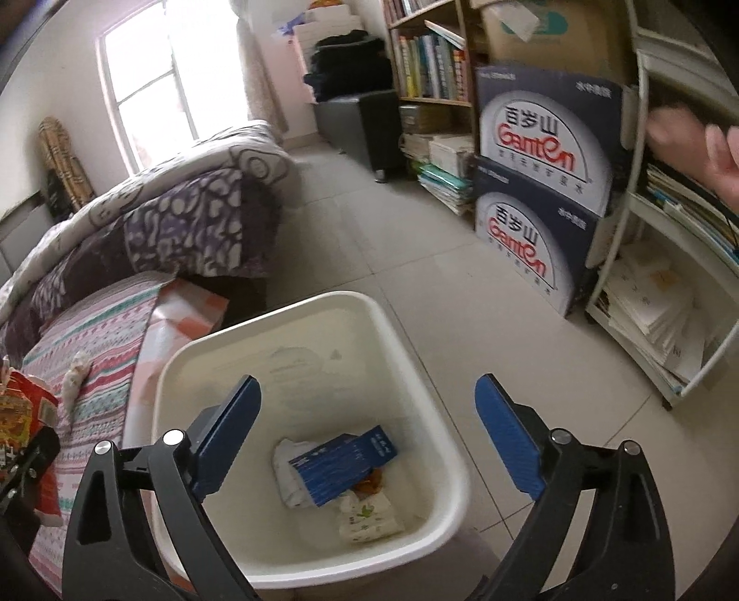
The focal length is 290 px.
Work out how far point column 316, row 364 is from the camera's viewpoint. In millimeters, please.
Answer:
301 mm.
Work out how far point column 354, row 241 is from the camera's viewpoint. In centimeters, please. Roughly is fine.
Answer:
84 cm.
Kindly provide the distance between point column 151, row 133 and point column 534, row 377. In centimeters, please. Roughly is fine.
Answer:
306 cm.
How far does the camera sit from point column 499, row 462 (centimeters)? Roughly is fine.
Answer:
35 cm.
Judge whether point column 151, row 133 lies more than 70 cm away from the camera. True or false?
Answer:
True.
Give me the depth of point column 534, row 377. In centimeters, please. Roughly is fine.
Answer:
43 cm.
